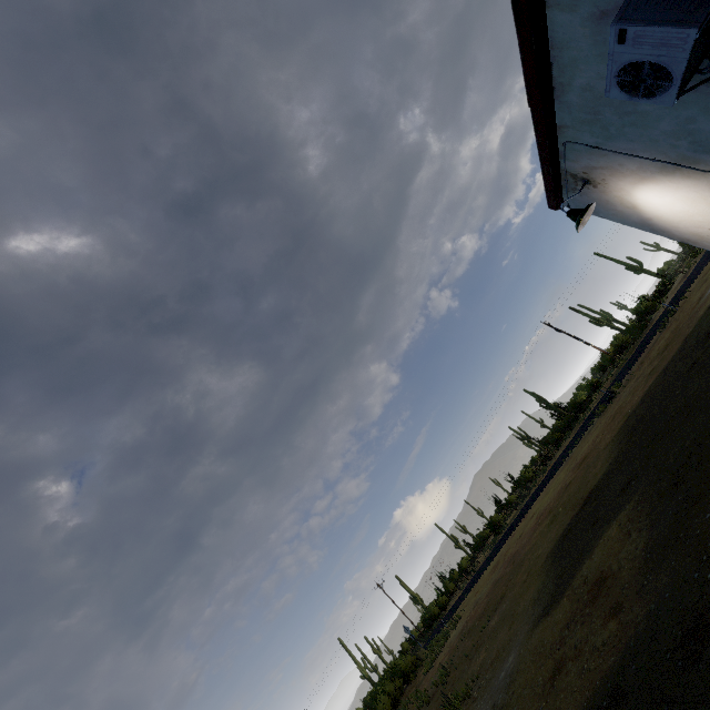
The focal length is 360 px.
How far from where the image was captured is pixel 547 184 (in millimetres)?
6055

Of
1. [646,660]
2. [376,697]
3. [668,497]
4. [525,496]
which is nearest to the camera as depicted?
[646,660]

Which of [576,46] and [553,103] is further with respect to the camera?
[553,103]

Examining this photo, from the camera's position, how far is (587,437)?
23172 millimetres

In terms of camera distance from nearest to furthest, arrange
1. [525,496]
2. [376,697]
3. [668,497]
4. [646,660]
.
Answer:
[646,660] < [668,497] < [376,697] < [525,496]

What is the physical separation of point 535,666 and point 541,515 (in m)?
14.7

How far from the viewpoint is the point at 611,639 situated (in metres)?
5.76

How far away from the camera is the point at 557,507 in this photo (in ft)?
58.6

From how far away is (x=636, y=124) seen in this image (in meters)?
3.92

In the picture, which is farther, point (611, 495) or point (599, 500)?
point (599, 500)

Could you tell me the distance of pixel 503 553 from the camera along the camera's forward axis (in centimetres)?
2580

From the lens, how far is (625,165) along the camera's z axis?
15.4 ft

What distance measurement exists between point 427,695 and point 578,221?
2244 cm

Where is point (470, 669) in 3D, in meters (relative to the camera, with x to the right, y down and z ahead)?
(4.48, 12.15, 13.72)

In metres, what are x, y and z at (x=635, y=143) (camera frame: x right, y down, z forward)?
(3.32, -2.50, 4.21)

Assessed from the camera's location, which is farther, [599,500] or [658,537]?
[599,500]

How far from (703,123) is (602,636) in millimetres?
7565

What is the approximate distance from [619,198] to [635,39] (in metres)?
3.56

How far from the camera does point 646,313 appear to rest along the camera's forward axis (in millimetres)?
33062

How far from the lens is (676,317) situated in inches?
810

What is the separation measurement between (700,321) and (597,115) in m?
15.5

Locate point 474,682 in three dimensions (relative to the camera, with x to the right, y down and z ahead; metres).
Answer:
(4.08, 11.23, 12.16)

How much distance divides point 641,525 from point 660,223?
5.95m
